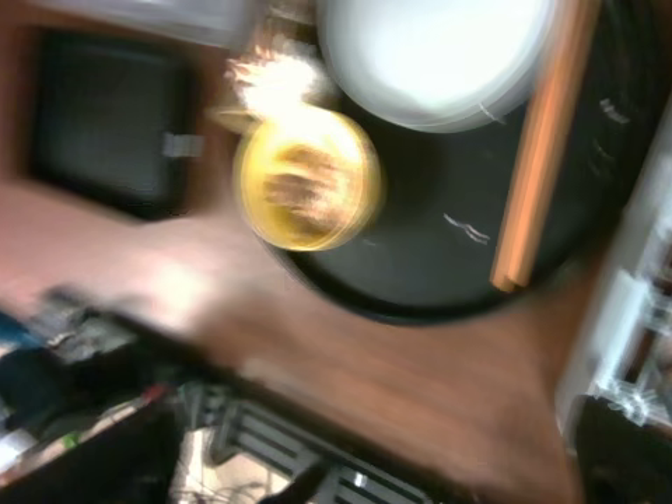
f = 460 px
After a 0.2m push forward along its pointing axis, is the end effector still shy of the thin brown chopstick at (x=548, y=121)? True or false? True
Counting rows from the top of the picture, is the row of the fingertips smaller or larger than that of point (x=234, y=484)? Smaller
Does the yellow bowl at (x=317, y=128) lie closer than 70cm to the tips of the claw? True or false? True
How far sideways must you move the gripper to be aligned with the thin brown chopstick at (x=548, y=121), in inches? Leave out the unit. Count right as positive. 5.2
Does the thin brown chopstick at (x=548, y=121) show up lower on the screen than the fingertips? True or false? False
